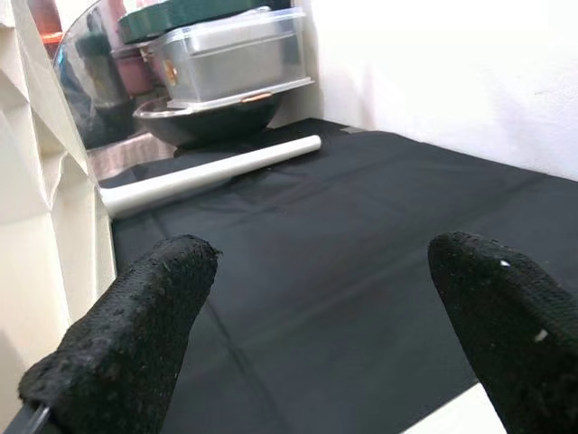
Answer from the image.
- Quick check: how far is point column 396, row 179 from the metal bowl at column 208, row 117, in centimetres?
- Approximately 42.5 centimetres.
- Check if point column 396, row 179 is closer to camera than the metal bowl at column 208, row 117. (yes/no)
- yes
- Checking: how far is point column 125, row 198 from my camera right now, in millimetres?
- Estimated at 547 millimetres.
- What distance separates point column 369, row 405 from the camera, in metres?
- Estimated at 0.225 metres.
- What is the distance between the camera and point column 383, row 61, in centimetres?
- Depth: 71.5 centimetres.
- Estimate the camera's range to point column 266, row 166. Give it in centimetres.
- About 65.9 centimetres from the camera.
